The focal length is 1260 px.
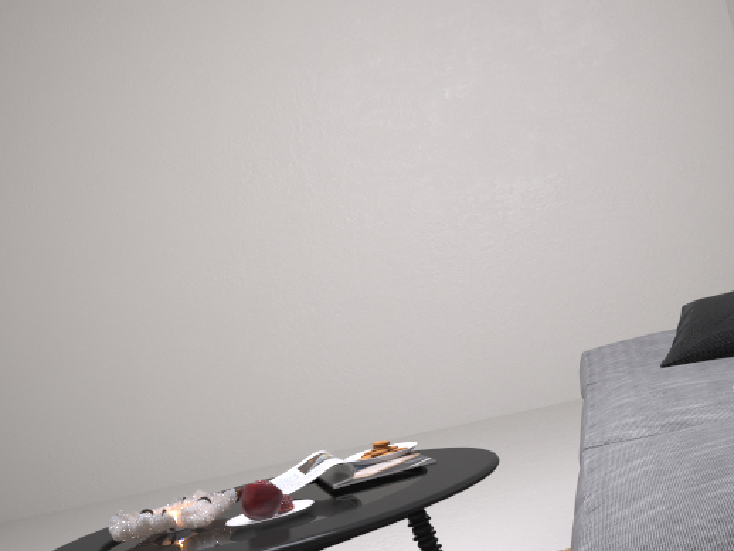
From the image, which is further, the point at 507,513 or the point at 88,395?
the point at 88,395

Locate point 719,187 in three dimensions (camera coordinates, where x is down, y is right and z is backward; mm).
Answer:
(-497, 1999, -6975)

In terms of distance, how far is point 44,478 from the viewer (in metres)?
7.72

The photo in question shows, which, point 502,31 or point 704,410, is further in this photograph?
point 502,31

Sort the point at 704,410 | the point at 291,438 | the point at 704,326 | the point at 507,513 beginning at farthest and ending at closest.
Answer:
the point at 291,438, the point at 507,513, the point at 704,326, the point at 704,410

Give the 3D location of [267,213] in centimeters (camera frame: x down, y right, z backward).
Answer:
(-37, -58, -745)

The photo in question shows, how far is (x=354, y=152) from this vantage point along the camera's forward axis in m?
7.35

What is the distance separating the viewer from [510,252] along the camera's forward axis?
23.6 ft

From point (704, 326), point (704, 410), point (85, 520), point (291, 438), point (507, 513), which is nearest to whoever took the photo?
point (704, 410)

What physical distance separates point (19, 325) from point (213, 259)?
1.24 meters

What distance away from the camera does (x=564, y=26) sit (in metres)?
7.12

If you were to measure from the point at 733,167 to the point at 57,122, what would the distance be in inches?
157

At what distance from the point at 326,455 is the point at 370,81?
15.8ft

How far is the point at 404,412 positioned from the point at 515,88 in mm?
1984

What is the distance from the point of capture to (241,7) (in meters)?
7.46

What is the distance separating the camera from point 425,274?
729 centimetres

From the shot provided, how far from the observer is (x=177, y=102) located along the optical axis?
7.54m

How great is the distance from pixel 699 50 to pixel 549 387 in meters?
2.11

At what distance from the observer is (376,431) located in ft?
24.1

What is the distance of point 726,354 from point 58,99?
5443 mm

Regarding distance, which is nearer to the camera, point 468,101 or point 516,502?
point 516,502

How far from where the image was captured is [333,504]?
2.43 m

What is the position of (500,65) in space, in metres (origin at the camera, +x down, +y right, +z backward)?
(-1.21, 0.77, -7.19)
